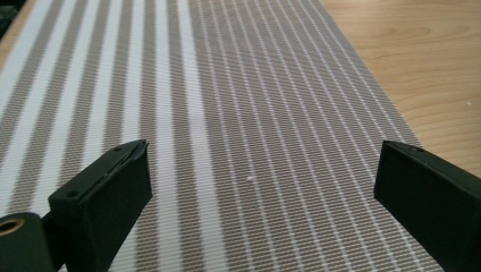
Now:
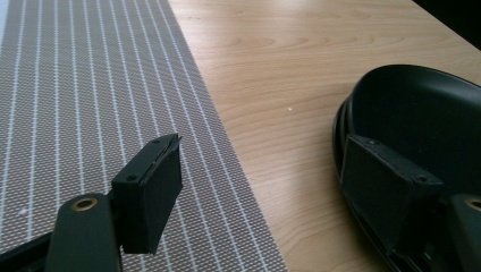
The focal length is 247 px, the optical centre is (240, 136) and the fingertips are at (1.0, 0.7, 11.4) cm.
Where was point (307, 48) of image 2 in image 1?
[471, 37]
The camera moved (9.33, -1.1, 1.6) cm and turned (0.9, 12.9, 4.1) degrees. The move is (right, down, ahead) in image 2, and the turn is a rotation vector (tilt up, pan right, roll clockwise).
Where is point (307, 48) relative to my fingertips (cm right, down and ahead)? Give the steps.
In image 1: (471, 37)
Lens distortion: small
With the camera's turn undone = (471, 37) rotated by (-0.9, -12.9, -4.1) degrees = (377, 44)
Shift in x = 377 - 307 = 70 px
Pixels from centre = 377 - 240 = 137 px
Depth = (focal length · move right - pixels from centre · move ahead) / shift = (247 · 9.33 - 137 · 1.6) / 70 = (2304.51 - 219.2) / 70 = 2085.31 / 70 = 29.8 cm
Right of the camera = (x - centre x) · depth / focal length = (307 - 240) · 29.8 / 247 = 8.1 cm
Down from the camera = (y - centre y) · depth / focal length = (48 - 136) · 29.8 / 247 = -10.6 cm
Offset = (right, down, depth) - fingertips = (8.1, -10.6, 29.8) - (1.0, 0.7, 11.4) = (7.1, -11.3, 18.4) cm
Between the fingers? no
